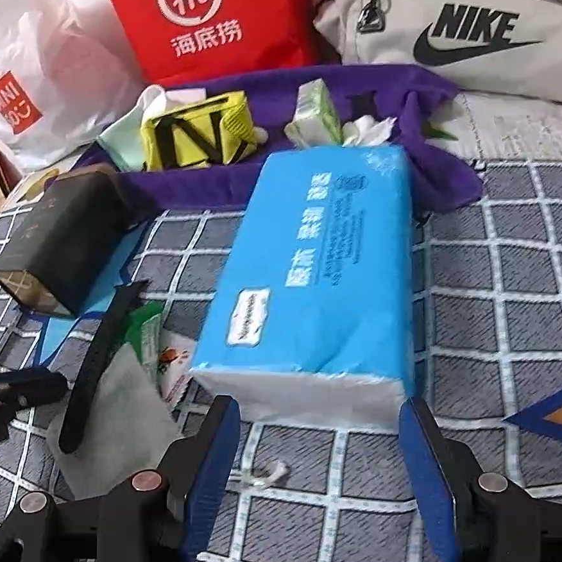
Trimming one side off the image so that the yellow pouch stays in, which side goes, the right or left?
Right.
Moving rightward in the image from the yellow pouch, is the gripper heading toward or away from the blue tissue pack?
Toward.
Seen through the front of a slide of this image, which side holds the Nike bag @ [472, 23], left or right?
Right.
